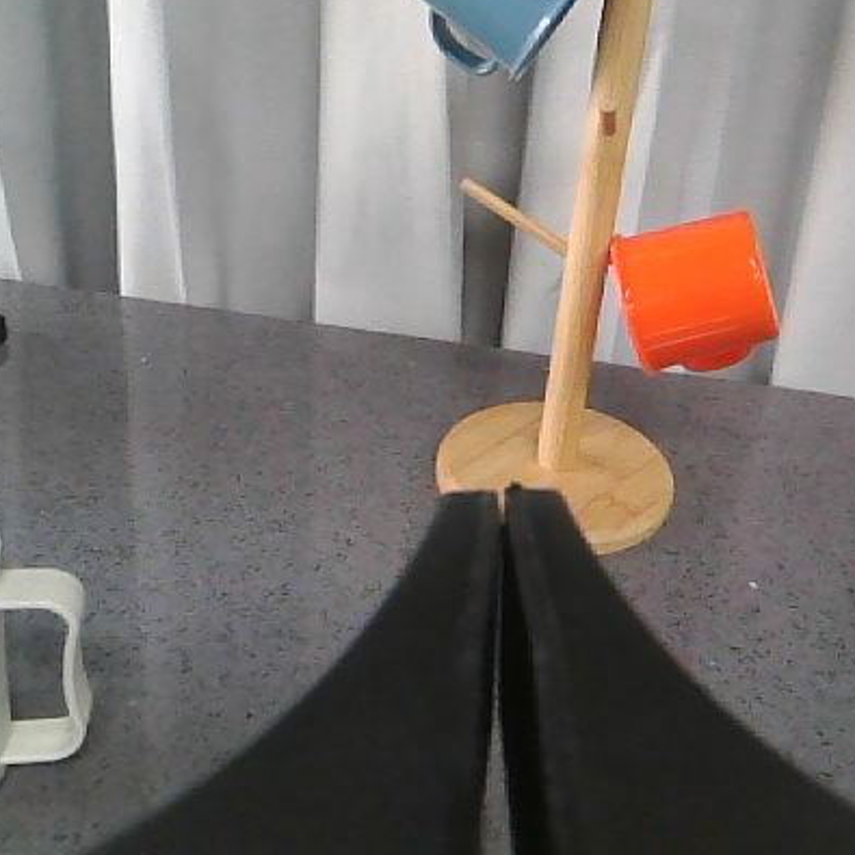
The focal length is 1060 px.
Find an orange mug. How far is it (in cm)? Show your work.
Pixel: (693, 282)
Endpoints: (679, 226), (712, 370)
Span in the image = √((712 - 679)² + (370 - 226)²) = 148 px
Physical span ≈ 7.3 cm
Depth = focal length · physical span / span in the image = 1060 · 7.3 / 148 = 52.3 cm
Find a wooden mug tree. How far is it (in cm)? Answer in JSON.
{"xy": [613, 475], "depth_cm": 58.1}
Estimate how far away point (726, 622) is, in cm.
50.2
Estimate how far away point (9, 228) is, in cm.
72.5
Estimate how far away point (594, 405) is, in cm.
66.5
